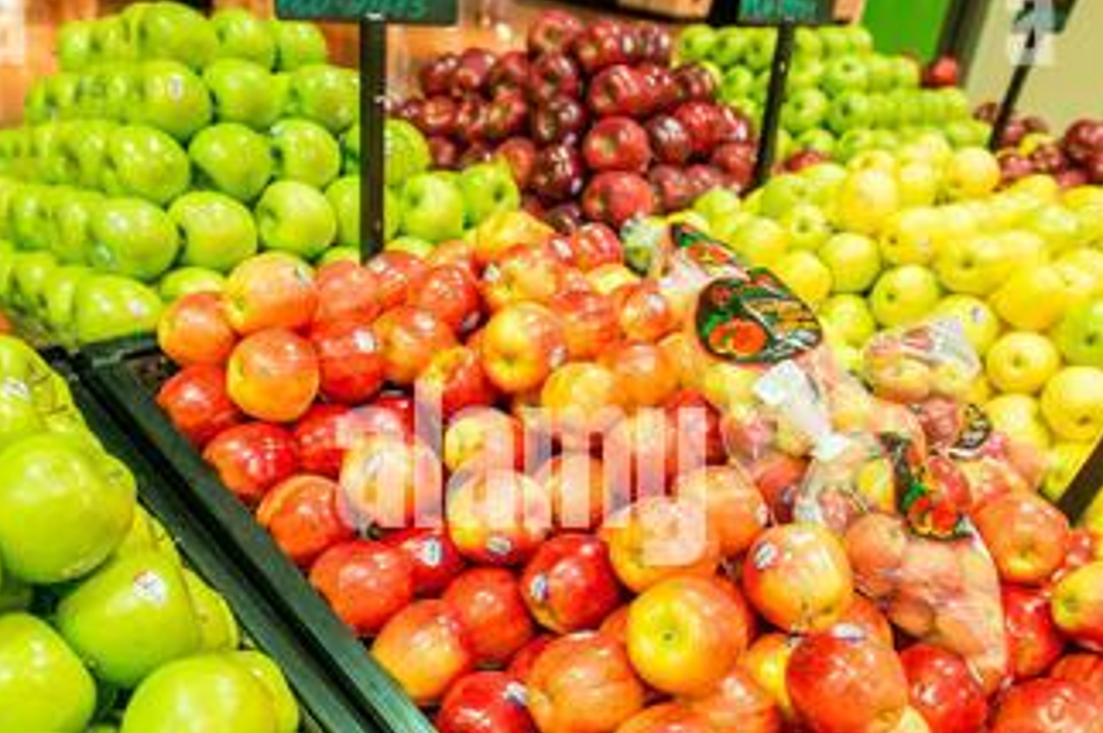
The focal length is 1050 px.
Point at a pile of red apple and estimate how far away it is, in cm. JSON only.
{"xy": [587, 121], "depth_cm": 141.5}
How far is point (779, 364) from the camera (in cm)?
71.5
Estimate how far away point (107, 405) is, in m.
0.819
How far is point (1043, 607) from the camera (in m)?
0.729
